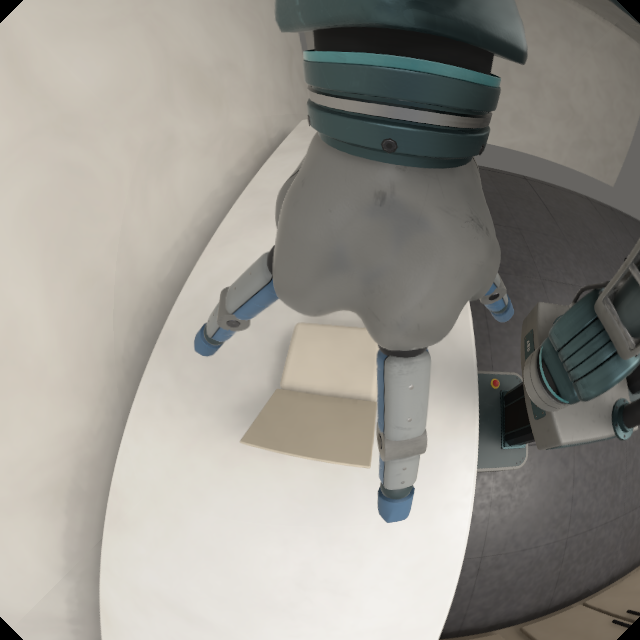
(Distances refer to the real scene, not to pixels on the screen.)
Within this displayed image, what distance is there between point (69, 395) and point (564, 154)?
5859mm

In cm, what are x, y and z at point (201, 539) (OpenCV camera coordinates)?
(-21.0, 39.0, 31.8)

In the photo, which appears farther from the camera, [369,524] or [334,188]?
[369,524]

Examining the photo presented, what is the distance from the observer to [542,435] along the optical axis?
1.078 ft

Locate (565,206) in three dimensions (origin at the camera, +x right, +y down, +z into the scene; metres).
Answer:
(2.921, -1.351, 1.940)

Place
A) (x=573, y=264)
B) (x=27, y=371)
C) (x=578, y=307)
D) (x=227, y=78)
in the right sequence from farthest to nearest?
1. (x=573, y=264)
2. (x=227, y=78)
3. (x=27, y=371)
4. (x=578, y=307)

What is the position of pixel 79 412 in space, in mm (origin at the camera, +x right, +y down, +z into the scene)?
(-581, 223, 418)

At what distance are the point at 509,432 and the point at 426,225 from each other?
1154 mm

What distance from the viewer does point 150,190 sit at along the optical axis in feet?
1.937

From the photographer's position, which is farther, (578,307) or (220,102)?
(220,102)

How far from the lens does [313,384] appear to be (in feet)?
1.327

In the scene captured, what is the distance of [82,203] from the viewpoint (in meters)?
0.387

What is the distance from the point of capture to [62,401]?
37.3 cm

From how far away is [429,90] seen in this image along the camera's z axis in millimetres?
37

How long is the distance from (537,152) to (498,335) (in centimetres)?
395.8

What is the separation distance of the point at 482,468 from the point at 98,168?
62.82 inches

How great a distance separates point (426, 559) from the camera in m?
0.263

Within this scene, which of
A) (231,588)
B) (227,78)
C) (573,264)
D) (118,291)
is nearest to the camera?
(231,588)

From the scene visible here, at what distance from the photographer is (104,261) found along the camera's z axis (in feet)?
1.602

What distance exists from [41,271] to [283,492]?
644 millimetres

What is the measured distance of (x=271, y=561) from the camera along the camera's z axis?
294mm

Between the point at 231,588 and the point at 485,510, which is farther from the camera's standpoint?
the point at 485,510

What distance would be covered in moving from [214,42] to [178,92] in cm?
38.7
